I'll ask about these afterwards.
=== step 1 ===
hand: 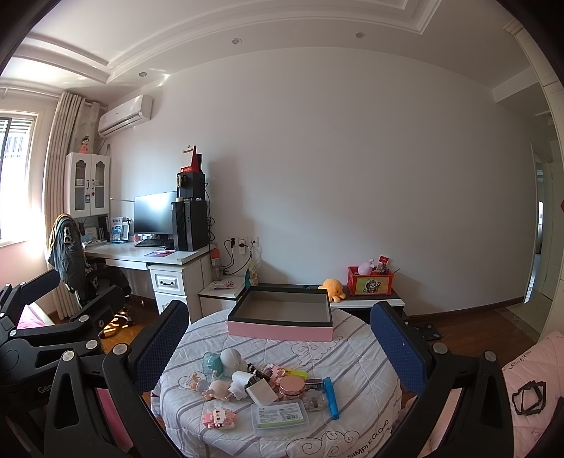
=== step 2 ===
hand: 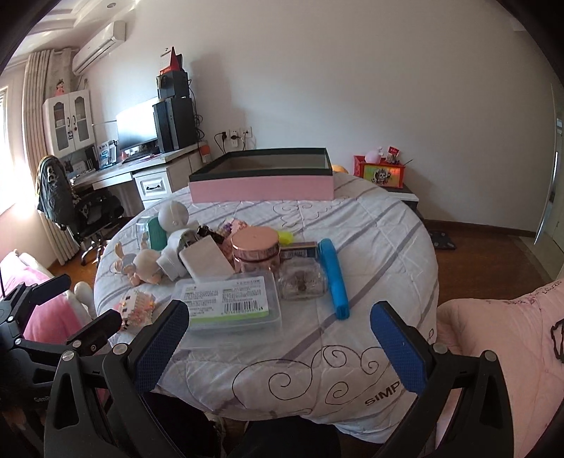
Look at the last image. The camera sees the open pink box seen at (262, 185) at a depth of 0.4 metres.
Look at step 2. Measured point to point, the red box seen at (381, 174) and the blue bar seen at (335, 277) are 1.3 metres apart.
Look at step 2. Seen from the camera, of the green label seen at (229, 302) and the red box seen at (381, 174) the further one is the red box.
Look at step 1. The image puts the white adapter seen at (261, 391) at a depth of 0.3 metres.
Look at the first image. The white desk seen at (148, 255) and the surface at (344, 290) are 1.5 metres apart.
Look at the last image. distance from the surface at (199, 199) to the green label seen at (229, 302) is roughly 0.3 metres
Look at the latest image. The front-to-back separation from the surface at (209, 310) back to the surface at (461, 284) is 0.9 metres.
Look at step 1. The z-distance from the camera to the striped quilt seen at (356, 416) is 0.3 metres.
